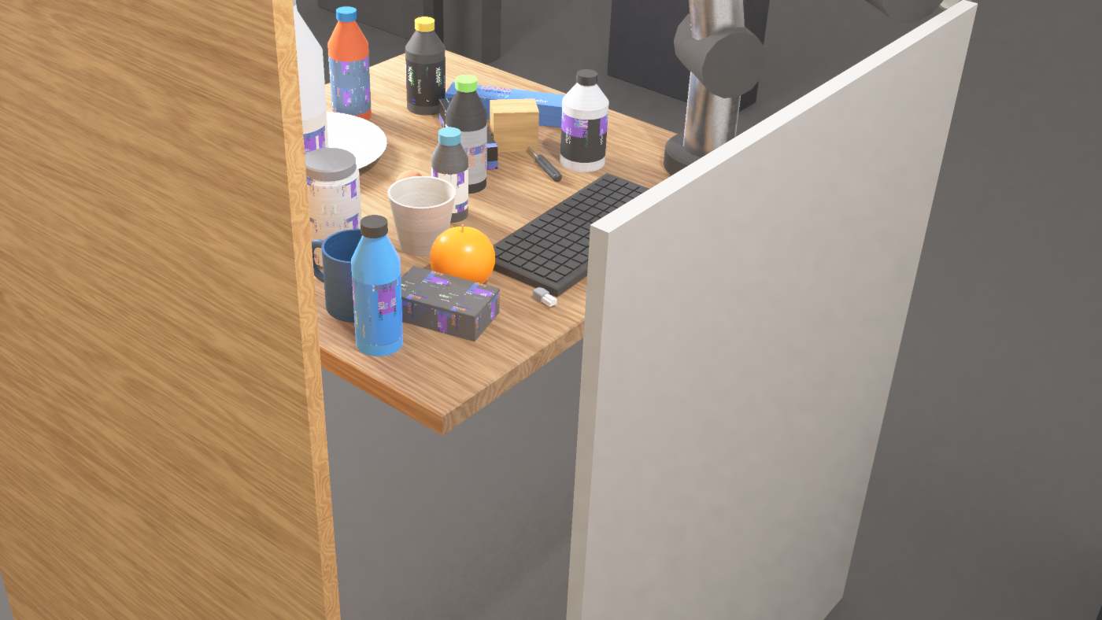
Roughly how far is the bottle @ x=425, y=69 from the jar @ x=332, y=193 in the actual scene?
approximately 1.6 ft
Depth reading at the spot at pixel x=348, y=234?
approximately 5.1 ft
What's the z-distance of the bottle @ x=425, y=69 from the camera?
approximately 6.5 ft
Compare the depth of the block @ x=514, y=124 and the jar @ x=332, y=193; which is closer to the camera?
the jar
